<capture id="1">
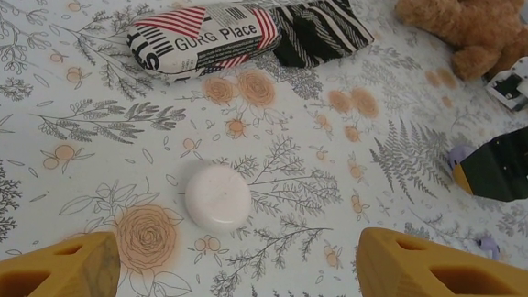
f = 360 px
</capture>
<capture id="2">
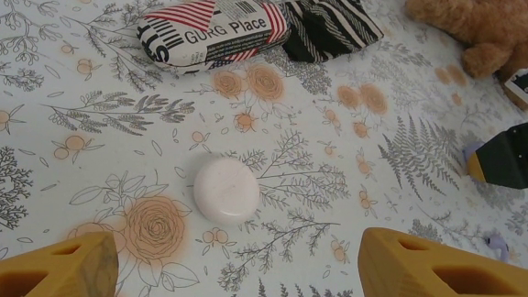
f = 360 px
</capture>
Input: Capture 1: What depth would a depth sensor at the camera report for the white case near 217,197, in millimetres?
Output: ~252 millimetres
